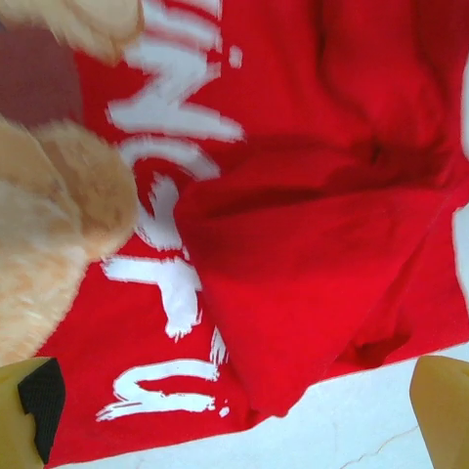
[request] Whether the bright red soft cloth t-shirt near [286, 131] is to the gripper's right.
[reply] yes
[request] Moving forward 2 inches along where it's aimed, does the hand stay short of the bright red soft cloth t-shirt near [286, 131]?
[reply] yes
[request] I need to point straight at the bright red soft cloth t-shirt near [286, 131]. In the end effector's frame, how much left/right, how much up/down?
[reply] 1.0 inches right and 1.4 inches up
